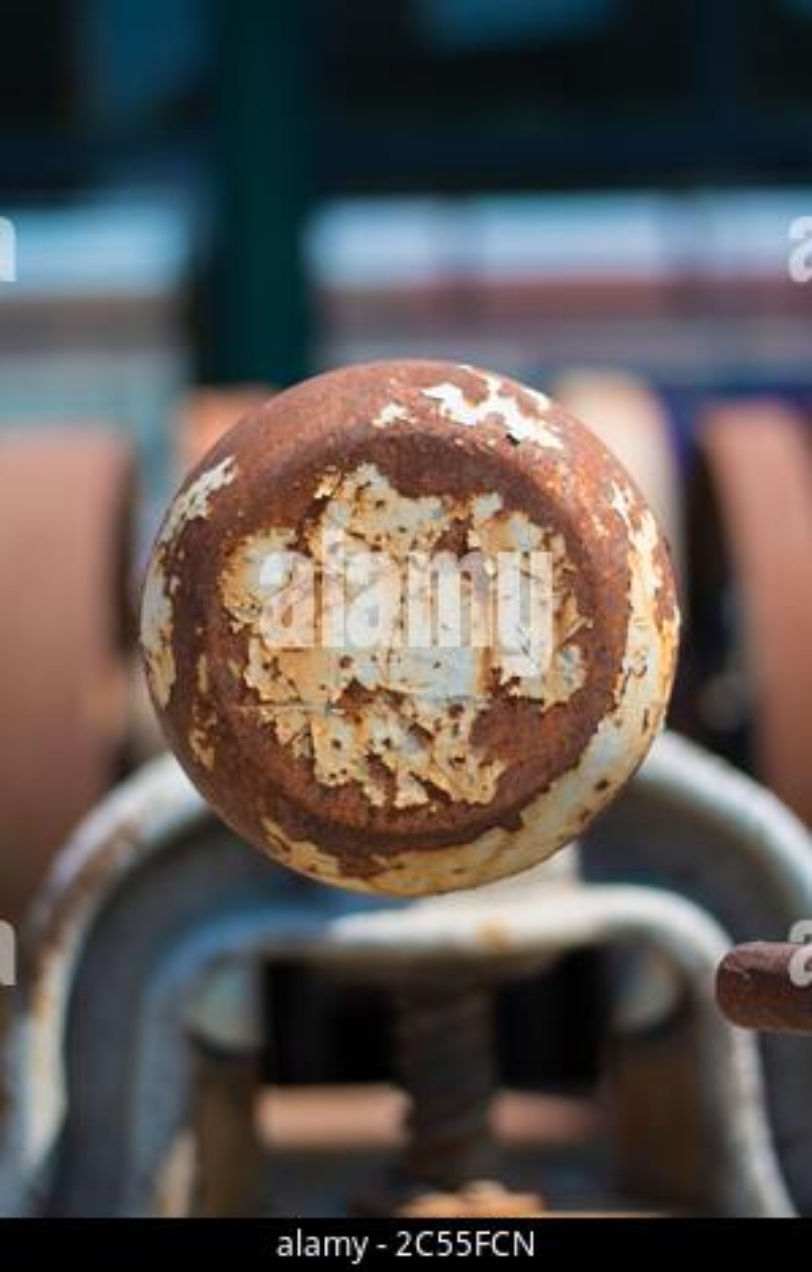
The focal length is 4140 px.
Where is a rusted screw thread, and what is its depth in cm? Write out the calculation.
Location: (447, 1083)
Edge pixels: (442, 989), (450, 1186)
Span in the image = √((450 − 442)² + (1186 − 989)²) = 197 px
Actual span ≈ 4.0 cm
Depth = focal length × actual span / span in the image = 4140 × 4.0 / 197 = 84.1 cm
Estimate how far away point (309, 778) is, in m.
0.69
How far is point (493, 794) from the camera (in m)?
0.69
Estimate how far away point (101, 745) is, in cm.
92.2
